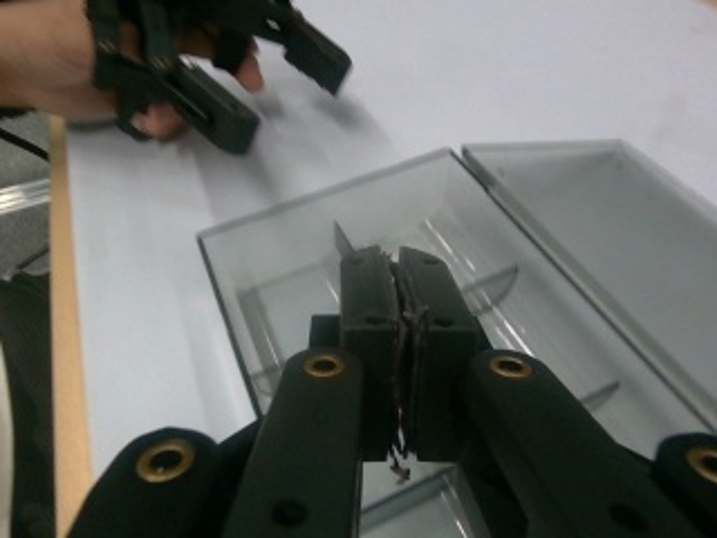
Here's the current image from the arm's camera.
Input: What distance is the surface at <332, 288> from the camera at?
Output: ~23.4cm
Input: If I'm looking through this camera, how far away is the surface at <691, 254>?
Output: ~24.2cm
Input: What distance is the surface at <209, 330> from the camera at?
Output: ~22.5cm
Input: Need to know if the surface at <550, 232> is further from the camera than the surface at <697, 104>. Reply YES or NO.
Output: NO
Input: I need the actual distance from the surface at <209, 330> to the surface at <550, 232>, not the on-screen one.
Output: ~17.7cm
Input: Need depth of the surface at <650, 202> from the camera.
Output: ~26.4cm
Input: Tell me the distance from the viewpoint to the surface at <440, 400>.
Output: ~8.1cm
